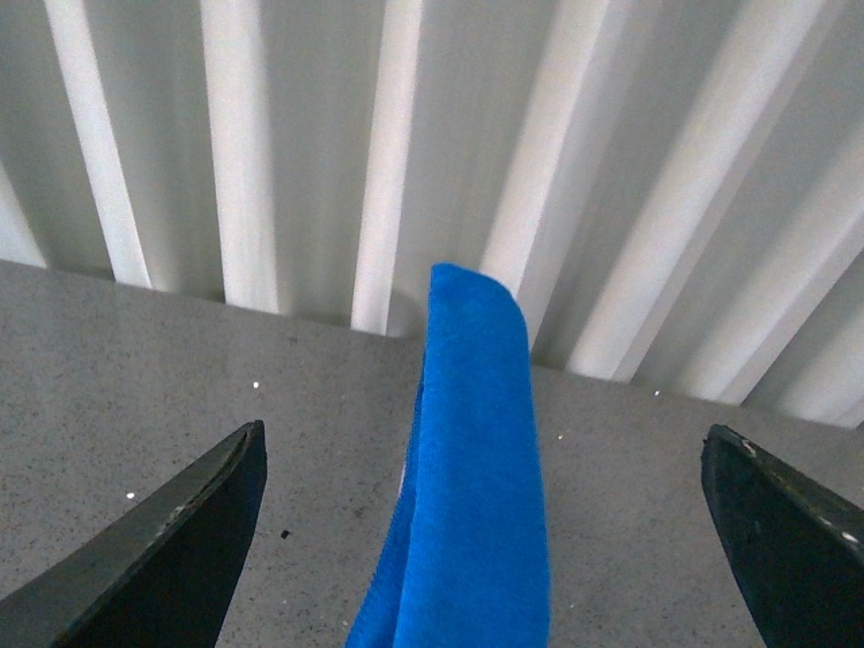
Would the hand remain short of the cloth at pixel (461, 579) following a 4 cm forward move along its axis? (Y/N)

Y

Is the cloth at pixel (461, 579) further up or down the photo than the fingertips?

Down

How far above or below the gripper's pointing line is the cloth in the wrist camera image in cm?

Down 18.5 cm

